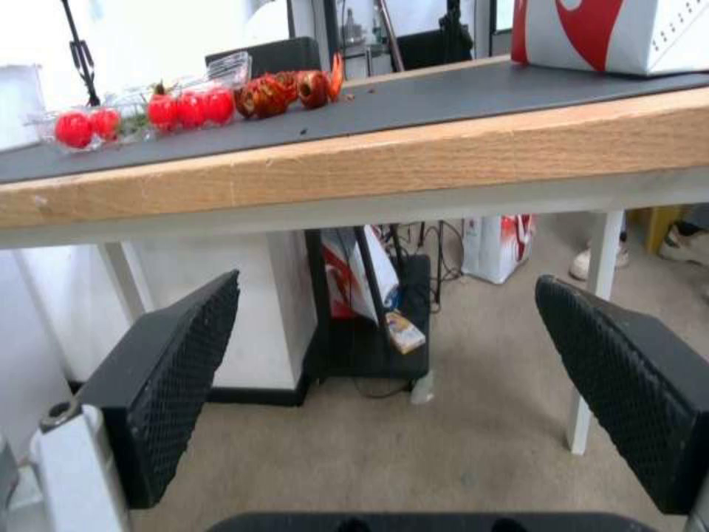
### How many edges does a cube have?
Twelve edges

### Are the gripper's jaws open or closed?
Open

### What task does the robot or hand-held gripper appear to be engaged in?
Approaching a table with items on it

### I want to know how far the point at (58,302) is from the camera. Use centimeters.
129.1

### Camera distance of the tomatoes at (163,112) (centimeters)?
36.9

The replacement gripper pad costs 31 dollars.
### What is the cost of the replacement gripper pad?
The replacement gripper pad costs 31 dollars.

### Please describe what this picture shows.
The picture shows a gripper with two black textured jaws in front of a wooden-edged table, on which red tomatoes, other reddish items and a red-and-white package are placed, with bags and cables visible on the floor beyond.

